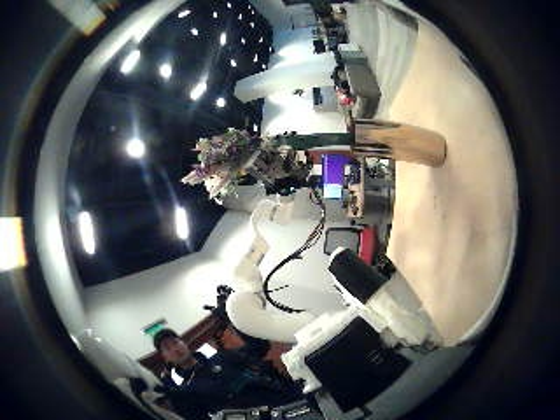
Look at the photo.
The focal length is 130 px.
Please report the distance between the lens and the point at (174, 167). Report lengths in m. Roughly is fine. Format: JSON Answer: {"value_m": 2.4}
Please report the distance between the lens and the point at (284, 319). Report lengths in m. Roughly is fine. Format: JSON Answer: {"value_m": 0.3}
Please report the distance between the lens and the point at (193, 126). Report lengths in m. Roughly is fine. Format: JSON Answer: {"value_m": 2.6}
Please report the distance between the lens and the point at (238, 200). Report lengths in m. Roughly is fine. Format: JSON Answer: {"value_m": 3.3}
